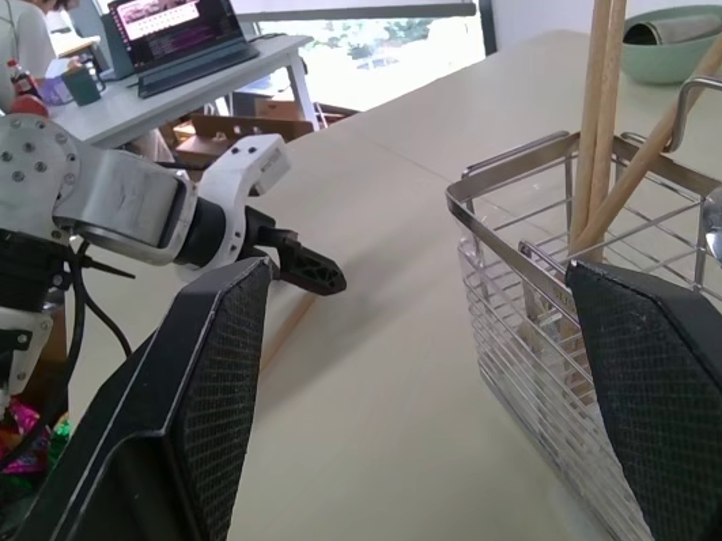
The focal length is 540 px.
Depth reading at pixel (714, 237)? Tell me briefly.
Its depth is about 6.9 in.
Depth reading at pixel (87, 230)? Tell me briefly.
Its depth is about 11.4 in.
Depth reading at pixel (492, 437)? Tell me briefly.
Its depth is about 12.4 in.
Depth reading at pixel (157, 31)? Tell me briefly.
Its depth is about 57.7 in.
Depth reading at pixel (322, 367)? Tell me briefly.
Its depth is about 15.3 in.
